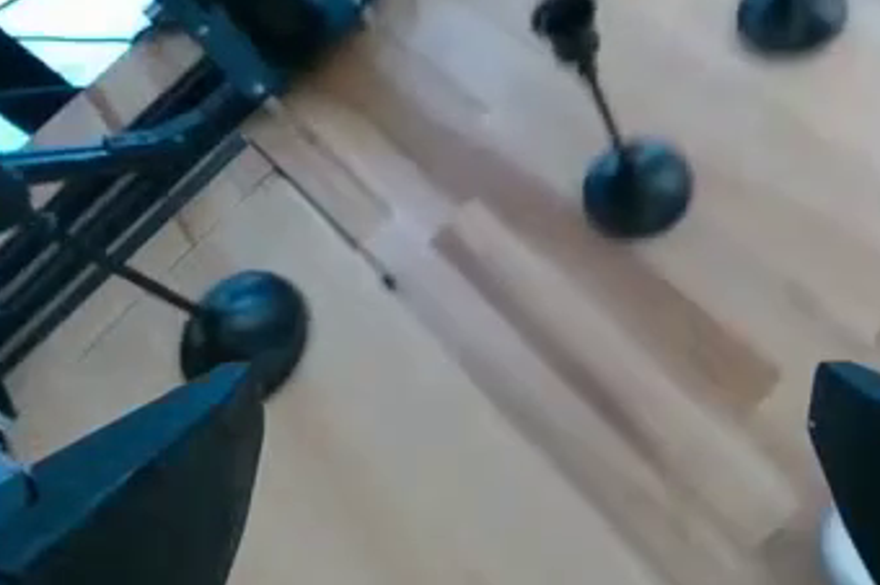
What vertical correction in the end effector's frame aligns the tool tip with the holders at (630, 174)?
It's 87 mm down.

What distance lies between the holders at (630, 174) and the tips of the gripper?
About 430 mm from the holders at (630, 174).

